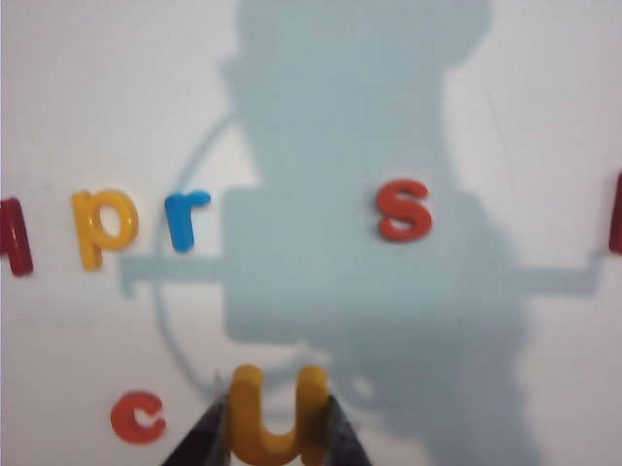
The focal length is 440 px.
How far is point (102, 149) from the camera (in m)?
0.169
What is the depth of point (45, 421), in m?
0.201
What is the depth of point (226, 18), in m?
0.155
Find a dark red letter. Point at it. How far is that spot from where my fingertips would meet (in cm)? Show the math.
Where the fingertips would meet: at (275, 403), depth: about 9.6 cm
Dark red letter: at (400, 209), depth: about 16.2 cm
Ahead = object depth - fingertip depth = 16.2 - 9.6 = 6.6 cm
Right of the fingertips: about 4.0 cm
Down from the fingertips: about -4.5 cm
Straight-line distance = sqrt(ahead^2 + right^2 + down^2) = sqrt(6.6^2 + 4.0^2 + (-4.5)^2) = 8.9 cm
